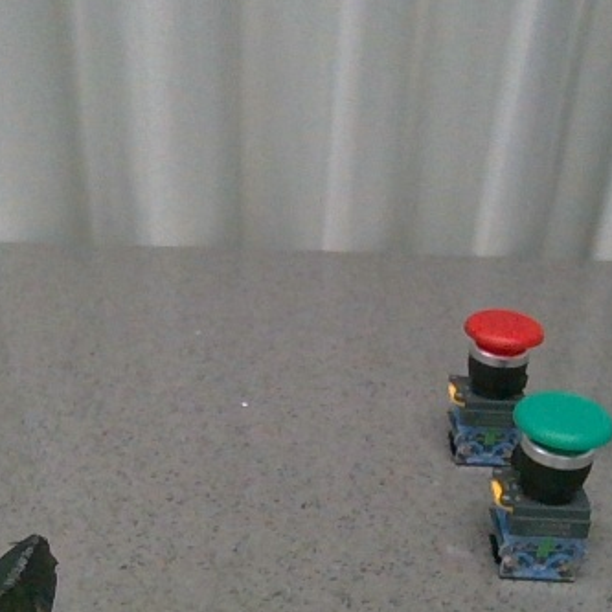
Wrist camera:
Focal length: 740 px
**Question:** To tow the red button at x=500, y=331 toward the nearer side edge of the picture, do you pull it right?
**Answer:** yes

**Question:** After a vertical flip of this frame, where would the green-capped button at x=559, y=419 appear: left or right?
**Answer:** right

